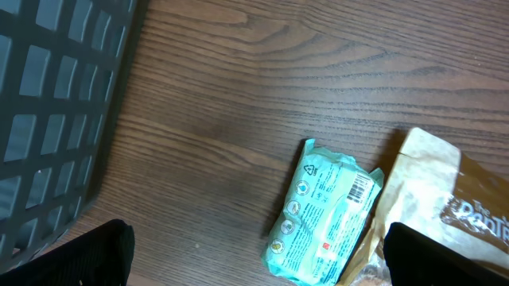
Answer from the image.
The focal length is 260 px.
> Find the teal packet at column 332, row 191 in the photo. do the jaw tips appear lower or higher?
lower
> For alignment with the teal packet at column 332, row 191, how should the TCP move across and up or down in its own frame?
6.8 cm to the right, 6.5 cm down
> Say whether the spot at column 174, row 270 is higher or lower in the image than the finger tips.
lower
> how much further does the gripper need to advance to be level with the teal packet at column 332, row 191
11.4 cm
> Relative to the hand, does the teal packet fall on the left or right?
right
